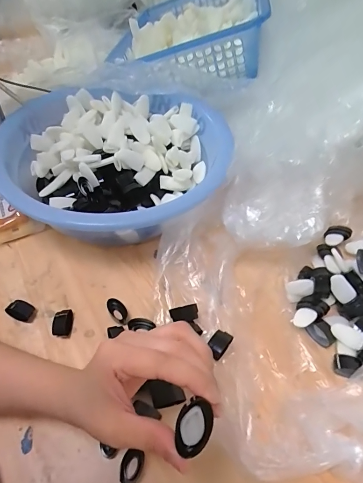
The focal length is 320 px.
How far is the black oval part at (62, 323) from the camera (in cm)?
39.5
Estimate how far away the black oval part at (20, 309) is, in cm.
40.8
